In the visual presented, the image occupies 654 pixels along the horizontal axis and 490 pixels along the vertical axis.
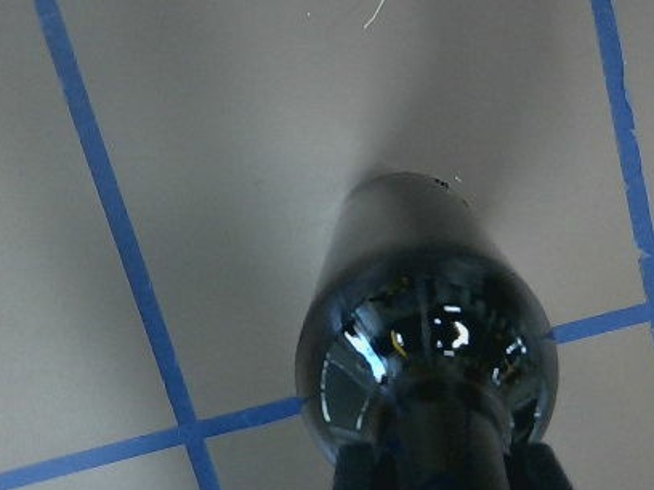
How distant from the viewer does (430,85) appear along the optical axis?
0.34 meters

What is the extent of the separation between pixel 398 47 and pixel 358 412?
19.9 centimetres

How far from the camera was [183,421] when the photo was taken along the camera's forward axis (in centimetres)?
38.4

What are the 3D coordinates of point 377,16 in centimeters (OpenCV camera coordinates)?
(2.3, -10.4, 33.2)

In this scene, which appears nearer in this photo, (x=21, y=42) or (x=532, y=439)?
(x=532, y=439)

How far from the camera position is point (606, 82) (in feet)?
1.09

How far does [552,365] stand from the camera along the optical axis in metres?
0.20

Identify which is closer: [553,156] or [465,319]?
[465,319]

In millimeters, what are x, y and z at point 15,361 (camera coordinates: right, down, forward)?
(-152, 57, 381)

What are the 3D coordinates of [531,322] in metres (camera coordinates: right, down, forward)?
(0.054, 0.021, 0.192)

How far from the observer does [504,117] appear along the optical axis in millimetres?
340

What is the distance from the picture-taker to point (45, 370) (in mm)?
381

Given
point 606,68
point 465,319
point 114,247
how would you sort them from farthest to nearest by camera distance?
point 114,247
point 606,68
point 465,319

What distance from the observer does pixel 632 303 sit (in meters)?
0.36

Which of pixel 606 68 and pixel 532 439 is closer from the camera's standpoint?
pixel 532 439

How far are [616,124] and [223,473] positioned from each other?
10.29 inches

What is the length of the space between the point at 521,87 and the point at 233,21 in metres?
0.14

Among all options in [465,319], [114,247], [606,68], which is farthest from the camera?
[114,247]

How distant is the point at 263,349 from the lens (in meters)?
0.37

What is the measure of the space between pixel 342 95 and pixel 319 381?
17.7 centimetres

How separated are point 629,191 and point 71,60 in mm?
267

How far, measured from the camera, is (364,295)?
0.648ft

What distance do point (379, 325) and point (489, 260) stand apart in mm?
37
